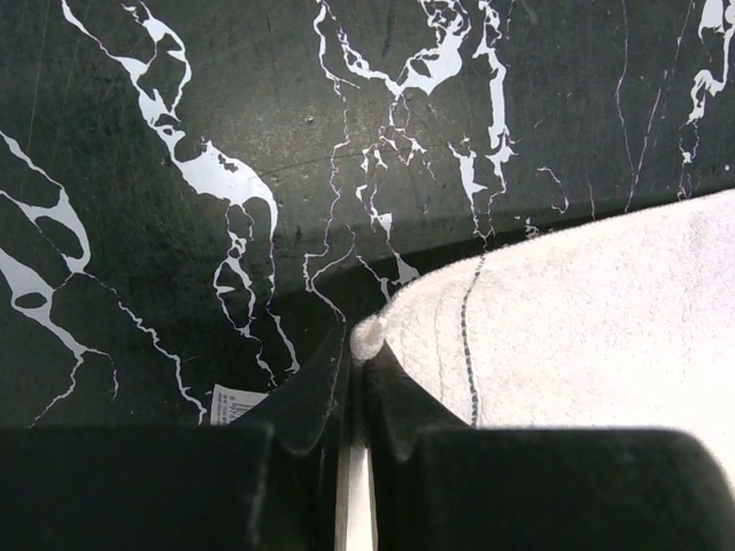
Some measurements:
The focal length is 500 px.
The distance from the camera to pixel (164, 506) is 30 millimeters.
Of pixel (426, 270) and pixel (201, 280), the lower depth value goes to pixel (201, 280).
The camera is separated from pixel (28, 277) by 136 millimeters.
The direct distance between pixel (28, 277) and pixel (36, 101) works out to 47 millimeters.
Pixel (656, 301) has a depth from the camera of 223 millimeters.
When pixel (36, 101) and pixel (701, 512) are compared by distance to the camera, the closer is pixel (701, 512).
